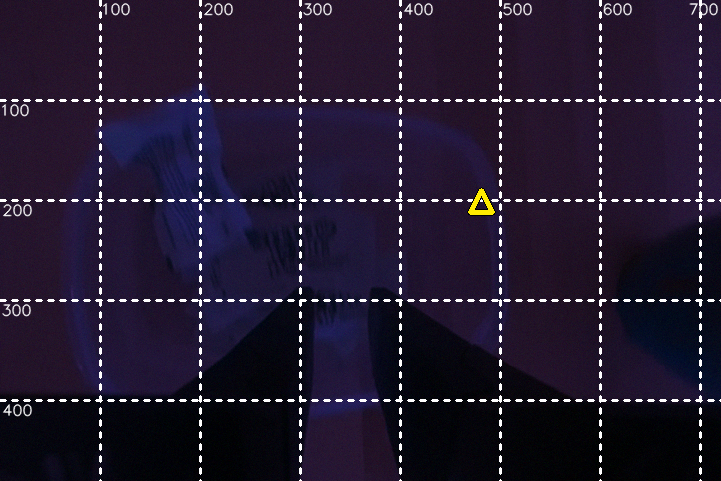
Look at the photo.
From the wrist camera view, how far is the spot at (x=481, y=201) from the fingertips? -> 13 cm.
